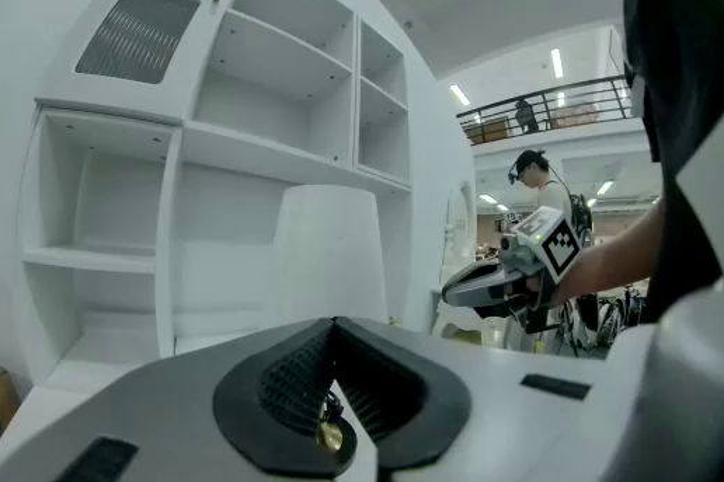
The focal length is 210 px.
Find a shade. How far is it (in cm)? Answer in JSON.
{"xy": [329, 252], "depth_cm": 19.9}
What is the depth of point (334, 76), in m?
0.568
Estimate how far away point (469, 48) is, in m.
2.718
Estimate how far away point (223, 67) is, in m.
0.509
